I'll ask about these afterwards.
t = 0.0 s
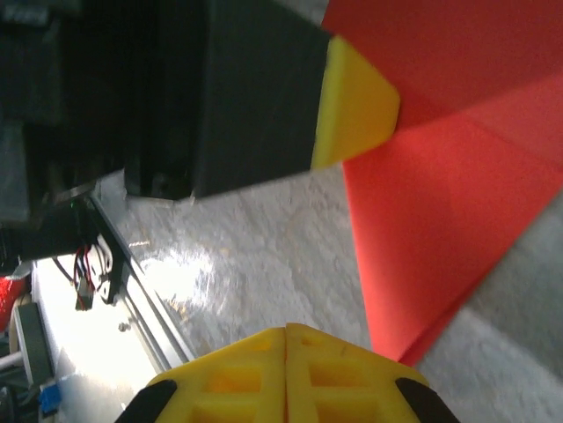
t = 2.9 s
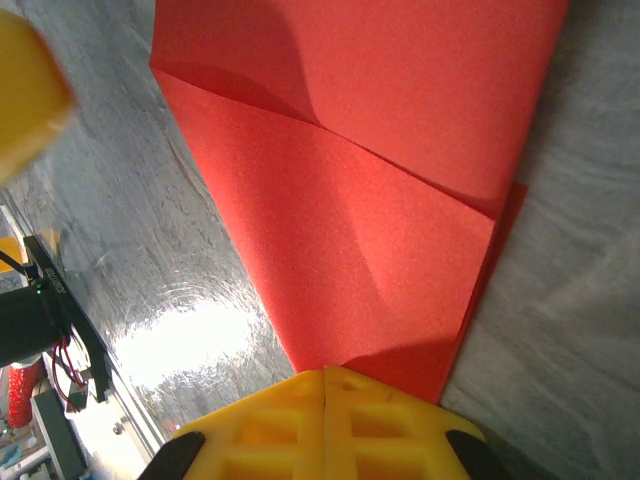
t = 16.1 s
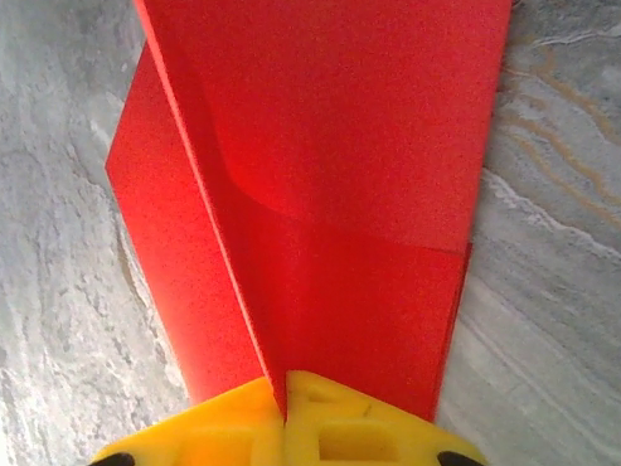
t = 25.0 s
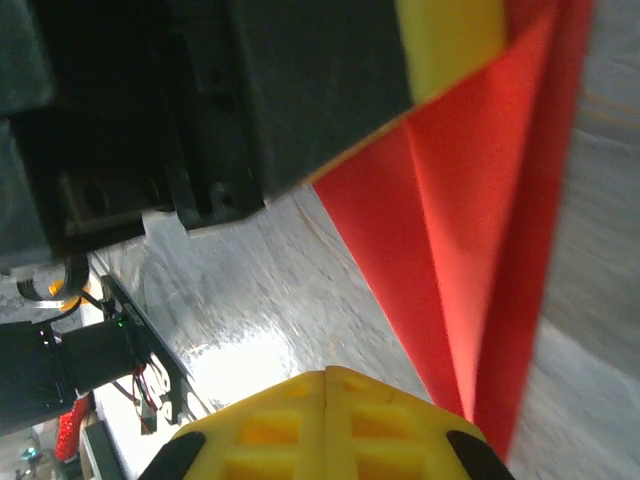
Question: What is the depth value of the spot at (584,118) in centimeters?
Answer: 9 cm

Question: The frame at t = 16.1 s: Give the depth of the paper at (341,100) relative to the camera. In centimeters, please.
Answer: 10 cm

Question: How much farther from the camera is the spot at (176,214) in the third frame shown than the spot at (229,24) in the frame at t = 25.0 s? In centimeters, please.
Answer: 5 cm

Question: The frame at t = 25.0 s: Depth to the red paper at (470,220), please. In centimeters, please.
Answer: 11 cm

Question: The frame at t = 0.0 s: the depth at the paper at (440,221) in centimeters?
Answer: 11 cm

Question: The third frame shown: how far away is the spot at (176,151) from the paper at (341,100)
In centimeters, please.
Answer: 5 cm

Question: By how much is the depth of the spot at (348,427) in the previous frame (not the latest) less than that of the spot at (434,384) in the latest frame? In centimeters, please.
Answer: 6 cm

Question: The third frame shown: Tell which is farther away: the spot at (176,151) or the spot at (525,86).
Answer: The spot at (176,151)

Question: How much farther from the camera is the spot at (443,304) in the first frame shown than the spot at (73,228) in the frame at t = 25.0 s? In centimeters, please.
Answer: 5 cm

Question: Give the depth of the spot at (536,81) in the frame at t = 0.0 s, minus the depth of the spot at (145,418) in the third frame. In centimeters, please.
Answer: -3 cm

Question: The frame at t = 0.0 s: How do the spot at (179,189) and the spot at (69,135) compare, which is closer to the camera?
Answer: The spot at (69,135)

